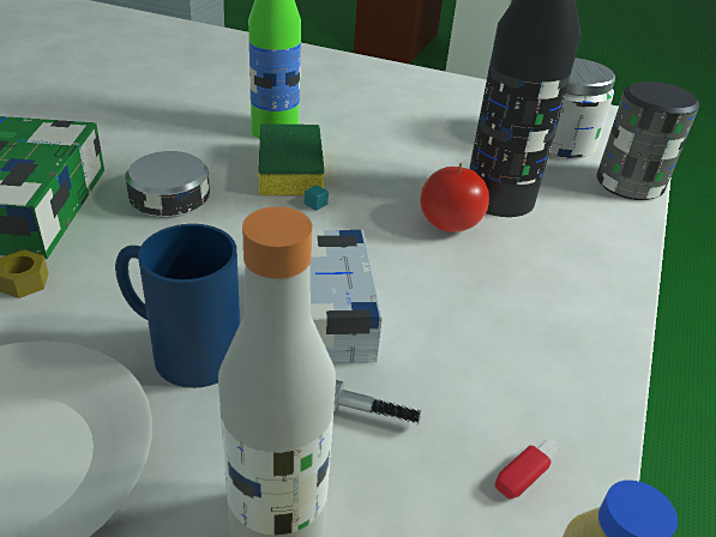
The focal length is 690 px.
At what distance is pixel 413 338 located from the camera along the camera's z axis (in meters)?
0.578

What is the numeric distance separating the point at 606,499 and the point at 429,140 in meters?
0.600

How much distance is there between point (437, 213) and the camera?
26.53 inches

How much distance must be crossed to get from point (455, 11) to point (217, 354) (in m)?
2.582

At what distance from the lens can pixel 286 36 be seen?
75.6 cm

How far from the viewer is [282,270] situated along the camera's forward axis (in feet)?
0.944

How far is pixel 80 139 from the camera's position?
2.242 feet

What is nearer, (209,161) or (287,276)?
(287,276)

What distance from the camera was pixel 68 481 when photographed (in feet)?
1.444

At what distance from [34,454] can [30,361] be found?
0.080 m

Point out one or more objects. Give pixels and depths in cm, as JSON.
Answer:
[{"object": "box", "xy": [344, 296], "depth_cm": 53.8}, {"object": "mug", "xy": [186, 306], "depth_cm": 46.5}]

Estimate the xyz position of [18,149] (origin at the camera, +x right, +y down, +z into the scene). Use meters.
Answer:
(-0.339, -0.119, 0.660)

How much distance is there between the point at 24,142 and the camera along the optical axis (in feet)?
2.205

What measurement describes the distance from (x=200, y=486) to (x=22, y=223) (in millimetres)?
308

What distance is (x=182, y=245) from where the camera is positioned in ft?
1.679

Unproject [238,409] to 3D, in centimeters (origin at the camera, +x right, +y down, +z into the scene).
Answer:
(-5.8, 6.8, 32.8)
